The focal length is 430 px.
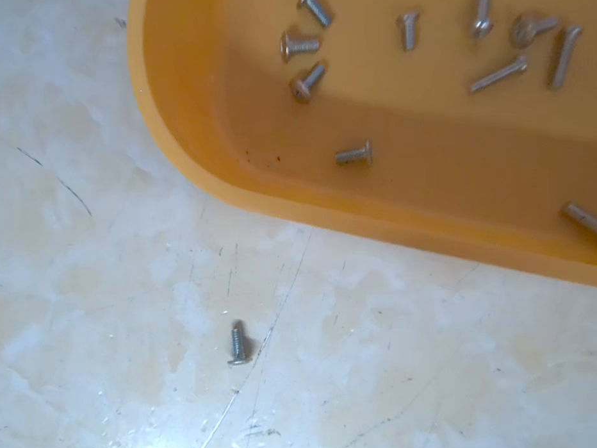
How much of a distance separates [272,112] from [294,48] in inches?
1.04

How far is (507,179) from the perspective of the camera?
200 millimetres

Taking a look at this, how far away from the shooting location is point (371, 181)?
0.199 m

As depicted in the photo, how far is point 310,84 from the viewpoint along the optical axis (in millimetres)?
197

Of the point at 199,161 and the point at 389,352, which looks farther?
the point at 389,352

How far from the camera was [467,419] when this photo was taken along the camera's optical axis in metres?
0.199

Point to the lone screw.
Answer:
[239,344]

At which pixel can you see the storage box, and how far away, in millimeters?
[167, 121], 140 millimeters

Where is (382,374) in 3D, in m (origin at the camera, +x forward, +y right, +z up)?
(0.199, 0.038, -0.066)

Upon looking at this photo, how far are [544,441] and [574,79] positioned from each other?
0.147 meters

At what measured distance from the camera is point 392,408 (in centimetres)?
19.9

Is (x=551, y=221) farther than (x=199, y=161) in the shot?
Yes

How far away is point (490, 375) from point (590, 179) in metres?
0.088

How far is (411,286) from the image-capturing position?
0.201m

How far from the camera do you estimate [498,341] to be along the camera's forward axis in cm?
20.1

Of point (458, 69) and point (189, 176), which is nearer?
point (189, 176)

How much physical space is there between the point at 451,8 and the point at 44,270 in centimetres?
21.6

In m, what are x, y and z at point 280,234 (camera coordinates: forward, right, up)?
(0.202, -0.010, -0.005)

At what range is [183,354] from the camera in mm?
199
